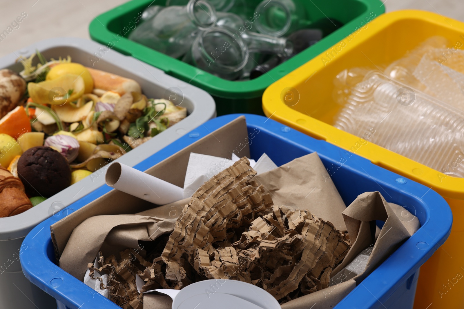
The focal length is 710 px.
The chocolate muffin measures 76mm across.
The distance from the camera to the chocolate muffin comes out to 1035mm.
